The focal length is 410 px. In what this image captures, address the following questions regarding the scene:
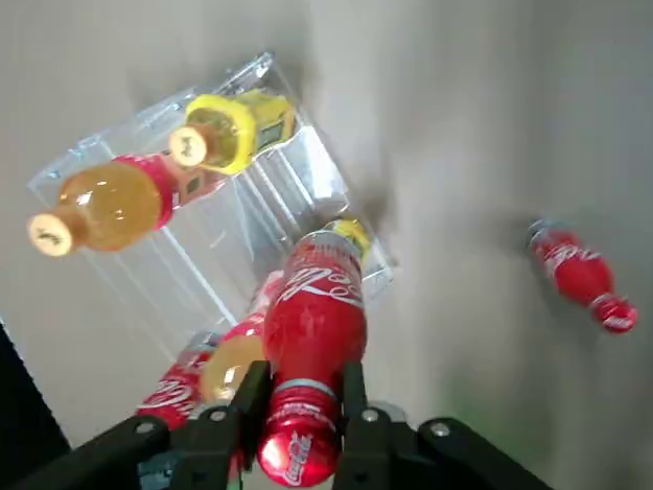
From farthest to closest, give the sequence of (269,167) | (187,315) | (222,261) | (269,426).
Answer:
(187,315), (222,261), (269,167), (269,426)

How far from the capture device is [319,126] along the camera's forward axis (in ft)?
1.61

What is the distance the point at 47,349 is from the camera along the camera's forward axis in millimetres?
726

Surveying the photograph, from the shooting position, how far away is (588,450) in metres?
0.61

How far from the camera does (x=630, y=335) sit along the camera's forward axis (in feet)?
1.73

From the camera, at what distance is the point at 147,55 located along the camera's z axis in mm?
495

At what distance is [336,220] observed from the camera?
52.0 cm

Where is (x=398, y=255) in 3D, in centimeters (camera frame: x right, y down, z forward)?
(9.6, 1.4, 54.0)

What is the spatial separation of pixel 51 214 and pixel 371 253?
1.230ft

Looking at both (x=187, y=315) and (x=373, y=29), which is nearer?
(x=373, y=29)

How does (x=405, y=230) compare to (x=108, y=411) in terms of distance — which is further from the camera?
(x=108, y=411)

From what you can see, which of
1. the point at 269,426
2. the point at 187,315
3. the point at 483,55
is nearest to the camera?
the point at 269,426

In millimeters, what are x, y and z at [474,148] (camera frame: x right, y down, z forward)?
(173, -112, 471)

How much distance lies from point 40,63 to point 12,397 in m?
0.61

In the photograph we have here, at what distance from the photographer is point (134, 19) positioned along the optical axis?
1.577 feet

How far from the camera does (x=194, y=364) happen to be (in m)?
0.40

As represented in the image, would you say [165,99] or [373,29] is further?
[165,99]

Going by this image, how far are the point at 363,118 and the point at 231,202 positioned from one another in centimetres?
20.7

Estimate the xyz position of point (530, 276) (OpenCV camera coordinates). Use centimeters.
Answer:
(26.3, 4.1, 51.9)

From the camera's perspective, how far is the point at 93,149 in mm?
379

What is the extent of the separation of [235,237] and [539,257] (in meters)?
0.39

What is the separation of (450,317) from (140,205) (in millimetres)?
426

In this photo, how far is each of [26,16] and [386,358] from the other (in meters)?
0.65
